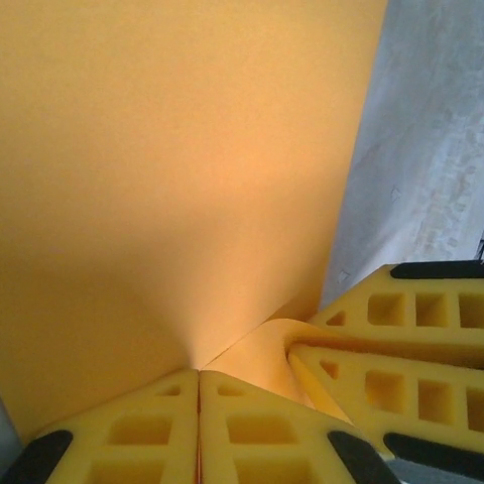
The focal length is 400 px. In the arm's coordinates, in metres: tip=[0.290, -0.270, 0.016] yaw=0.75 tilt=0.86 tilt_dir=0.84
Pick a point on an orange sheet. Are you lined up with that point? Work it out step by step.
Orange sheet: pixel (131, 182)
Where the gripper would land if it went straight down: (191, 385)
Offset right in the picture ~ -0.016 m
Offset up in the picture ~ 0.052 m
Picture right, in the arm's axes = (cos(yaw), sin(yaw)) = (cos(0.75), sin(0.75)) = (0.732, 0.682)
Picture up, in the arm's axes = (-sin(yaw), cos(yaw)) = (-0.682, 0.732)
Move = offset right * picture right + offset up * picture up = -0.016 * (0.732, 0.682) + 0.052 * (-0.682, 0.732) = (-0.047, 0.027) m
Target = tip + move = (0.290, -0.270) + (-0.047, 0.027) = (0.243, -0.243) m
Length of the move = sqrt((-0.047)**2 + 0.027**2) = 0.054 m
Lined up (within 0.02 m)? 0.054 >= 0.02, so no
